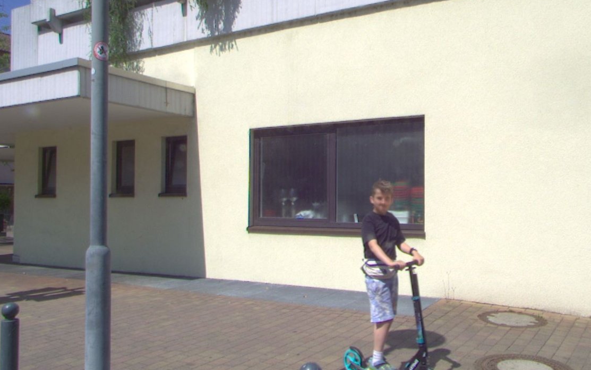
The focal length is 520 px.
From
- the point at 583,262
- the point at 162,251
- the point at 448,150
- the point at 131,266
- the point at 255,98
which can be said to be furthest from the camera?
the point at 131,266

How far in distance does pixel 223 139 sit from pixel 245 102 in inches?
28.1

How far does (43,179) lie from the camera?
38.0 ft

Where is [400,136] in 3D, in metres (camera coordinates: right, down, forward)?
(1.45, -0.64, 7.05)

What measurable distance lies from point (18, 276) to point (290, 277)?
494 centimetres

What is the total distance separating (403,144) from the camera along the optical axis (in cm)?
705

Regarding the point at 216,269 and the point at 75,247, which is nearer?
the point at 216,269

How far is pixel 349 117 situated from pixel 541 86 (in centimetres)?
260

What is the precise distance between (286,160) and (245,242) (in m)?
2.77

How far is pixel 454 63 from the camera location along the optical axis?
6.54 metres

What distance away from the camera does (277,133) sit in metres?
8.18

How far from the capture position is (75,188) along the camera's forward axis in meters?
10.8

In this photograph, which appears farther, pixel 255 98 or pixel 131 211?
pixel 131 211

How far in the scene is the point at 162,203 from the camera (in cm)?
926

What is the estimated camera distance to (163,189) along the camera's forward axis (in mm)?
9463

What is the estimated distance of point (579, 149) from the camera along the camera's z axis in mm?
5692

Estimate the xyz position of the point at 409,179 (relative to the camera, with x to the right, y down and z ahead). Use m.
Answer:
(1.55, -0.07, 6.94)

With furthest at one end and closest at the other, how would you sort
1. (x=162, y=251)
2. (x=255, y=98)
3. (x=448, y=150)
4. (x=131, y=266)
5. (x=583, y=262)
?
(x=131, y=266) > (x=162, y=251) > (x=255, y=98) > (x=448, y=150) > (x=583, y=262)

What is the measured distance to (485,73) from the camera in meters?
6.30

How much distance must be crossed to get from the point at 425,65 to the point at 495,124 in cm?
122

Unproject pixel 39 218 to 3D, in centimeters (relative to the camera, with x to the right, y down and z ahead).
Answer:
(-528, 66, 1151)

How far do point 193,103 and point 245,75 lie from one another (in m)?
1.13

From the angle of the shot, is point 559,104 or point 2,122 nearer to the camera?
point 559,104
